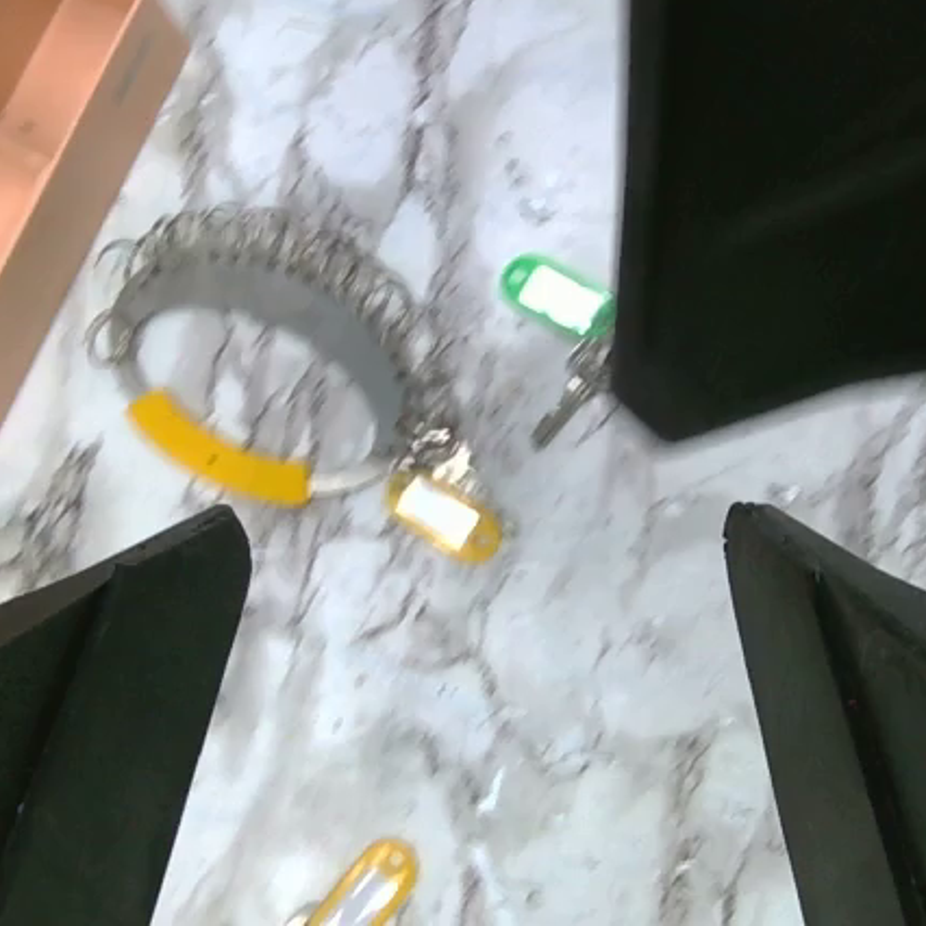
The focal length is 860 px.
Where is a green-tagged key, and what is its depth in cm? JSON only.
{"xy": [542, 285], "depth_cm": 34.6}
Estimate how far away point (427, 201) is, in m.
0.35
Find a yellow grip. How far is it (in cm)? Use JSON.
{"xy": [281, 481], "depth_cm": 33.6}
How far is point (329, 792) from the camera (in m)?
0.32
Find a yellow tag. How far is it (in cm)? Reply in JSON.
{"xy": [377, 883], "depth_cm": 31.4}
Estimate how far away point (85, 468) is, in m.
0.34
